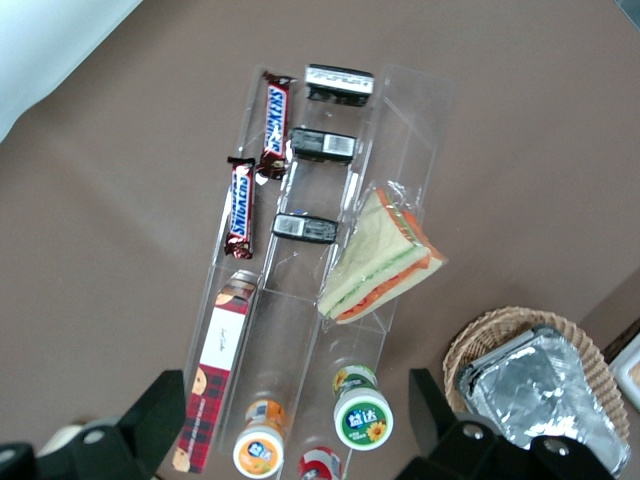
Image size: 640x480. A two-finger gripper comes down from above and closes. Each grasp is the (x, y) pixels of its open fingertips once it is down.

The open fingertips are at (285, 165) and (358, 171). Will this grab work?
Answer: No

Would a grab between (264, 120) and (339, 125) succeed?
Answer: No

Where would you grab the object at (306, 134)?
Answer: [[319, 171], [326, 126]]

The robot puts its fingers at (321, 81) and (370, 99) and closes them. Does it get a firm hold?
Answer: No

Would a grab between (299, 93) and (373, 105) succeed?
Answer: Yes

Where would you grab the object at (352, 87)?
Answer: [[299, 85], [375, 91]]

